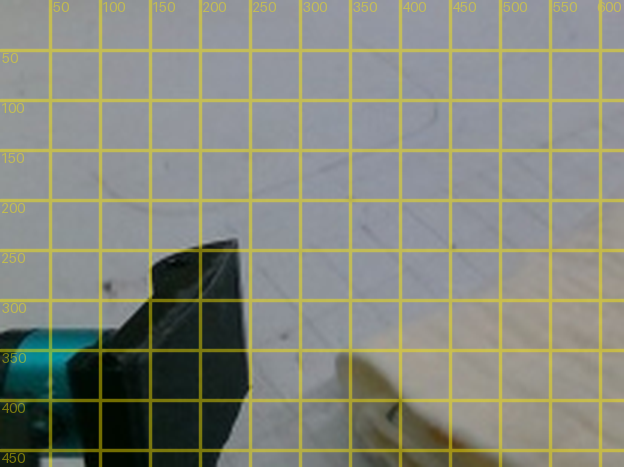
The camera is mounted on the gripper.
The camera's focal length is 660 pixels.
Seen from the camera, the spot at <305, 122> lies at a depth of 267 mm.
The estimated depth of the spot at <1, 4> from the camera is 319 mm.
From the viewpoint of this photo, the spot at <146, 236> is 212 mm away.
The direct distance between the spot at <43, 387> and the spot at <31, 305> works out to 120 mm.
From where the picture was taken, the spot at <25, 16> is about 313 mm away.
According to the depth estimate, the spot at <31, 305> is 190 mm from the camera.
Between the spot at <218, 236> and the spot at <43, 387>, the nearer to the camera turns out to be the spot at <43, 387>.
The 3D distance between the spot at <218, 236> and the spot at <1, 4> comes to 185 mm.
